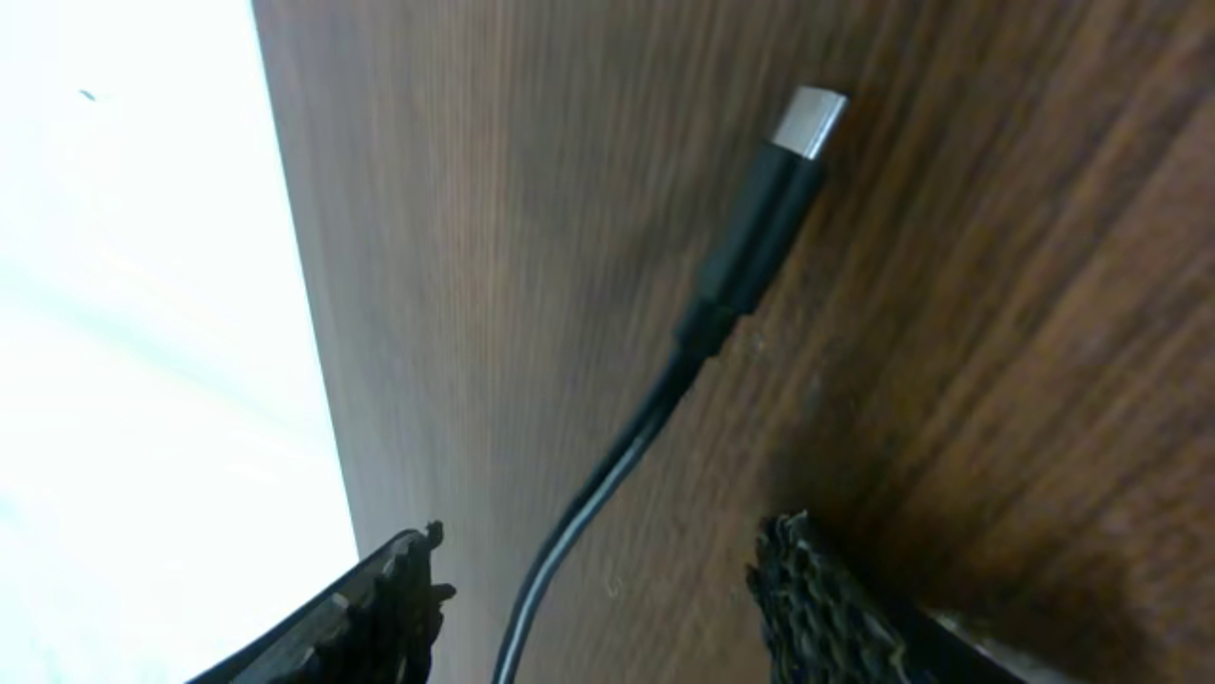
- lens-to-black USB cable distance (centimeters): 7
